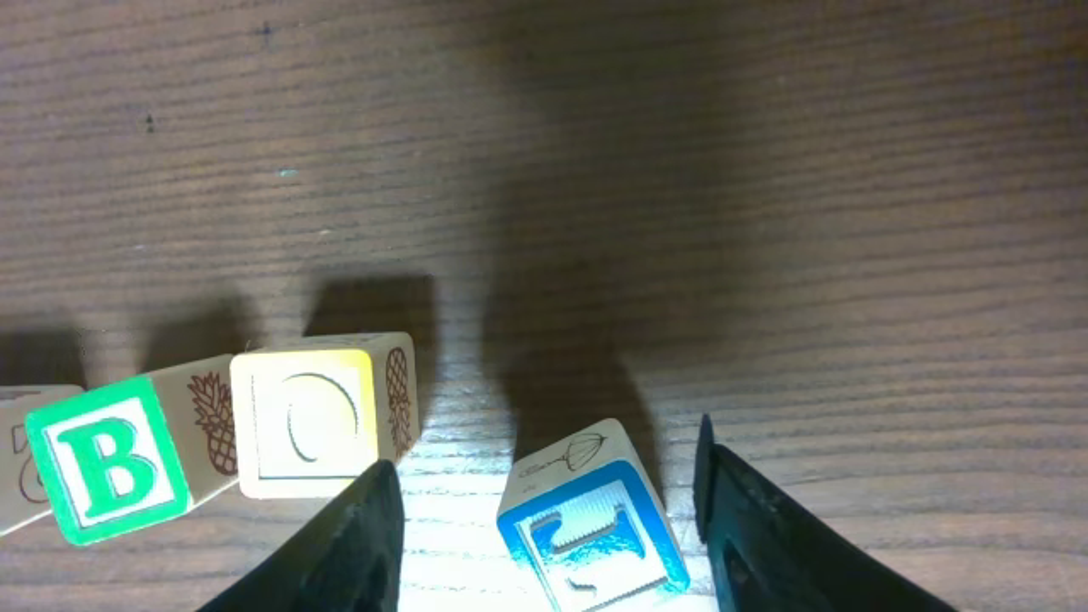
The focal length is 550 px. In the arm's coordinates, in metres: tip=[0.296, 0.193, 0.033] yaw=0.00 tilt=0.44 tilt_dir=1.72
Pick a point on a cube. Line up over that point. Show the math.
Cube: pixel (583, 526)
Going straight down, the gripper lands at: (543, 480)
Gap right in the picture ≈ 0.008 m
Gap up in the picture ≈ -0.008 m
Picture right, in the arm's axes = (cos(yaw), sin(yaw)) = (cos(0.00), sin(0.00)) = (1.000, 0.000)
Picture up, in the arm's axes = (-sin(yaw), cos(yaw)) = (0.000, 1.000)
Move = gap right × picture right + gap up × picture up = 0.008 × (1.000, 0.000) + (-0.008) × (0.000, 1.000) = (0.008, -0.008) m
Goal = tip + move = (0.296, 0.193) + (0.008, -0.008) = (0.304, 0.185) m
Distance to move = √(0.008² + (-0.008)²) = 0.011 m
Lined up before moving (within 0.02 m)? 0.011 < 0.02, so yes
